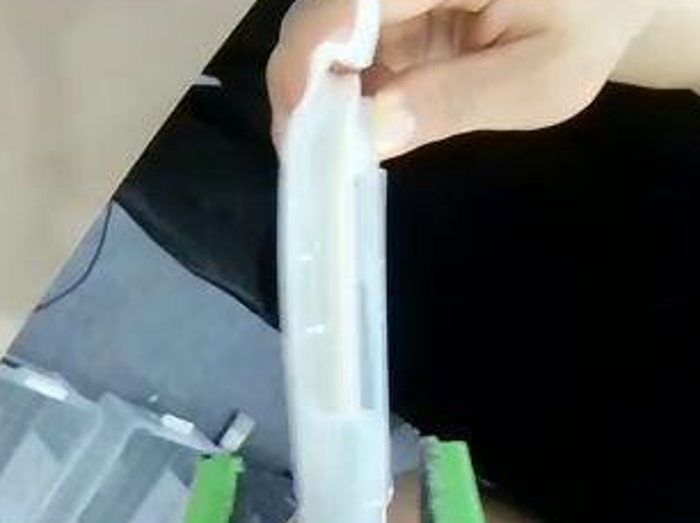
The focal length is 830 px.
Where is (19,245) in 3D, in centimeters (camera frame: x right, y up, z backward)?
(-24.5, 1.4, -58.6)

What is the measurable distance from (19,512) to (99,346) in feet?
1.411

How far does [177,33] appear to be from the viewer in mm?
602

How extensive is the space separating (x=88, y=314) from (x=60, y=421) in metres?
0.243

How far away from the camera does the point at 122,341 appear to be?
71.41 inches

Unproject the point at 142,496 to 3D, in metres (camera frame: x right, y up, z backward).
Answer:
(-0.516, -0.584, -1.976)

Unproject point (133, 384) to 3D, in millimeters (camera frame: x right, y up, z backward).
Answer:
(-501, -283, -1873)

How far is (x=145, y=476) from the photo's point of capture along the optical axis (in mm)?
1957

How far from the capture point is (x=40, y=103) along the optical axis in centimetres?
55.2

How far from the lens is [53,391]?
164.3 centimetres

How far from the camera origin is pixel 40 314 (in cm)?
164.7

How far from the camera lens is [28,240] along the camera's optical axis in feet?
1.932

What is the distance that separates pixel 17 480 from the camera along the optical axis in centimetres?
169.2

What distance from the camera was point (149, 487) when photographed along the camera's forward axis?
6.516 ft
